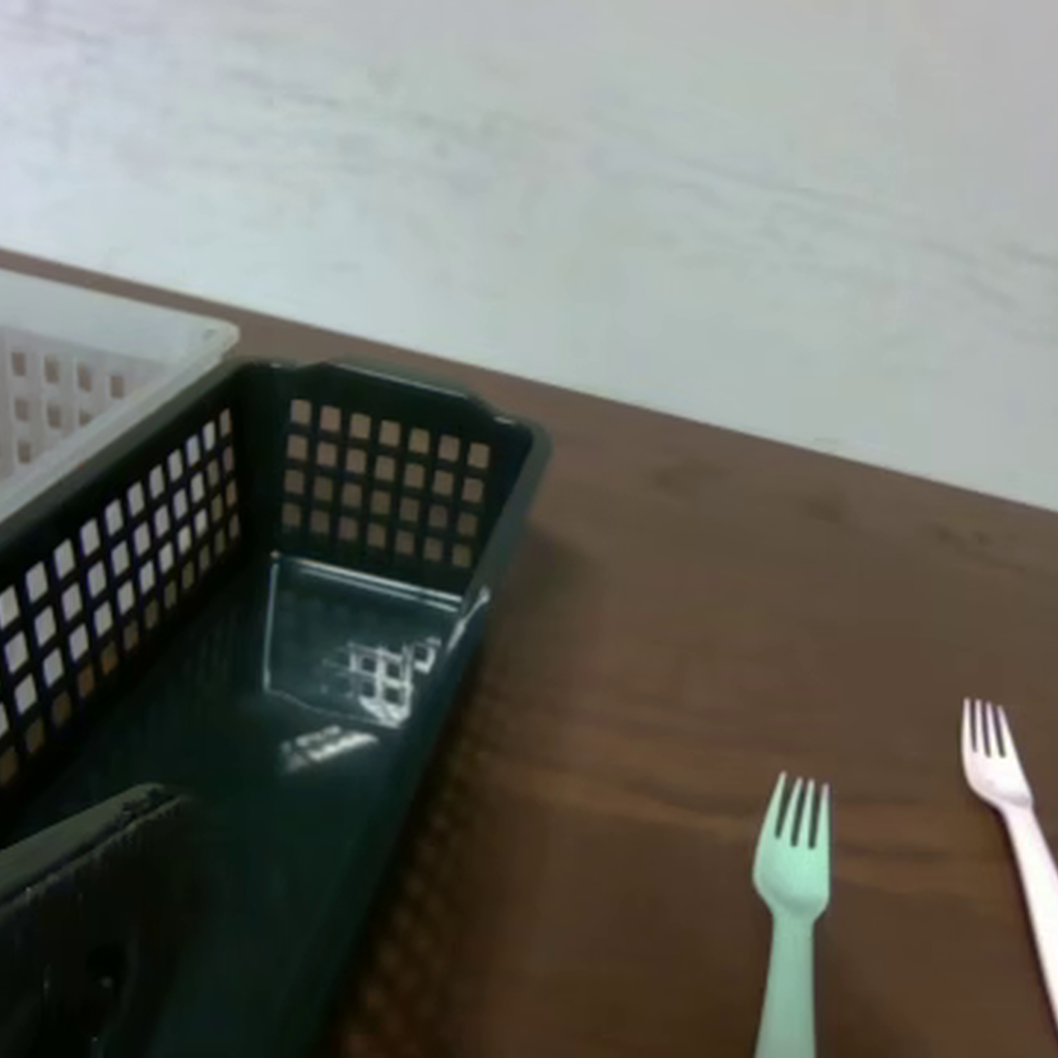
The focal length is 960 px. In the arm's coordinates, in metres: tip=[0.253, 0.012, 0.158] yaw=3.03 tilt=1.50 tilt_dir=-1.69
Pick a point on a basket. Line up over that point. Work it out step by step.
Basket: at (201, 630)
Where the gripper would land: below the picture
Error right in the picture ≈ -0.142 m
Error up in the picture ≈ 0.223 m
Picture right, in the arm's axes = (cos(yaw), sin(yaw)) = (cos(3.03), sin(3.03)) = (-0.994, 0.111)
Picture up, in the arm's axes = (-sin(yaw), cos(yaw)) = (-0.111, -0.994)
Move = error right · picture right + error up · picture up = -0.142 · (-0.994, 0.111) + 0.223 · (-0.111, -0.994) = (0.116, -0.237) m
New position = tip + move = (0.253, 0.012) + (0.116, -0.237) = (0.369, -0.225) m
Distance to move = √(0.116² + (-0.237)²) = 0.264 m
Lined up already (within 0.02 m)? 0.264 ≥ 0.02, so no
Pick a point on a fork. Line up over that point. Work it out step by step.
Fork: at (797, 827)
Where the gripper would land: below the picture
Error right in the picture ≈ 0.082 m
Error up in the picture ≈ 0.177 m
Picture right, in the arm's axes = (cos(yaw), sin(yaw)) = (cos(3.03), sin(3.03)) = (-0.994, 0.111)
Picture up, in the arm's axes = (-sin(yaw), cos(yaw)) = (-0.111, -0.994)
Move = error right · picture right + error up · picture up = 0.082 · (-0.994, 0.111) + 0.177 · (-0.111, -0.994) = (-0.101, -0.167) m
New position = tip + move = (0.253, 0.012) + (-0.101, -0.167) = (0.152, -0.155) m
Distance to move = √((-0.101)² + (-0.167)²) = 0.195 m
Lined up already (within 0.02 m)? 0.195 ≥ 0.02, so no
